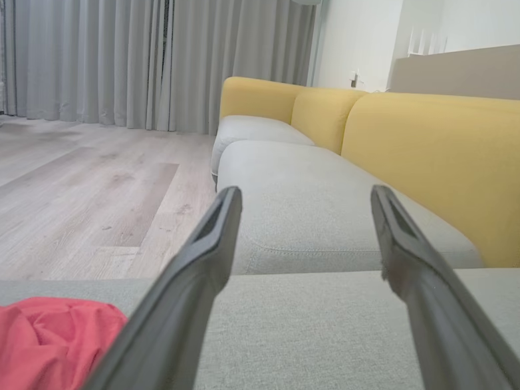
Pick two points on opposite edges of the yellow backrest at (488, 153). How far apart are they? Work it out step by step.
Actual size ≈ 39.6 cm
Endpoints: (477, 248), (495, 100)
Size in the image = sqrt((495 - 477)^2 + (248 - 100)^2) = 149 px
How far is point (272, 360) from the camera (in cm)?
28.1
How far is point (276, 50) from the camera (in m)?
3.491
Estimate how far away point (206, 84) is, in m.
3.401
